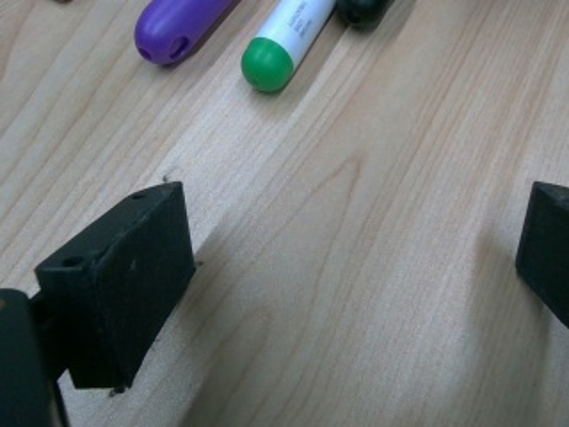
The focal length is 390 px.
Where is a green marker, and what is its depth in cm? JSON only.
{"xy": [278, 47], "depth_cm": 11.0}
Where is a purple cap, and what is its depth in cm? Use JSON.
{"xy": [173, 22], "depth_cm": 11.4}
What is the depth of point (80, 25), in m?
0.132
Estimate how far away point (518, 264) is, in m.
0.097
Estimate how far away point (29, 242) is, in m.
0.100
